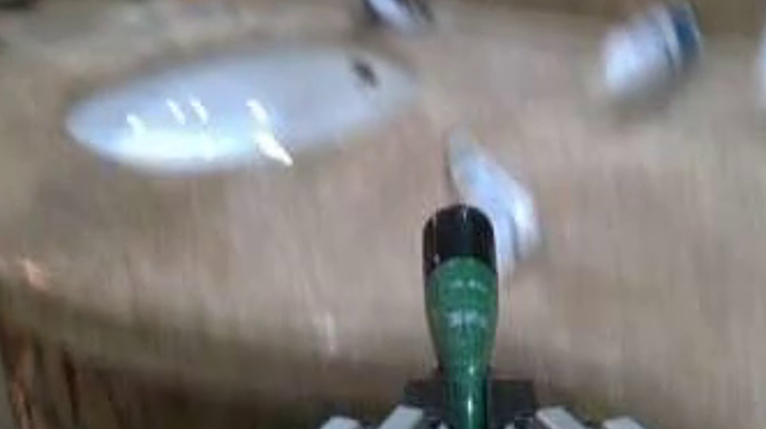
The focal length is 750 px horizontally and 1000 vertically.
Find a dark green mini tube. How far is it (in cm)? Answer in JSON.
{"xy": [460, 275], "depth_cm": 22.2}
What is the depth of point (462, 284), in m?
0.219
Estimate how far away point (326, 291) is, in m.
0.389
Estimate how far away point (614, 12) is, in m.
0.749
